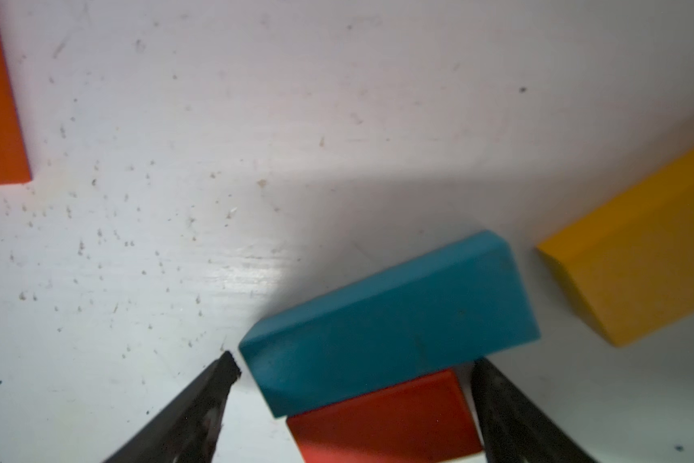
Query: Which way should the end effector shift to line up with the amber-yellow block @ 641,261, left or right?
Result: Easy: right.
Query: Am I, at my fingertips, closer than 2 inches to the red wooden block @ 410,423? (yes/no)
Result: yes
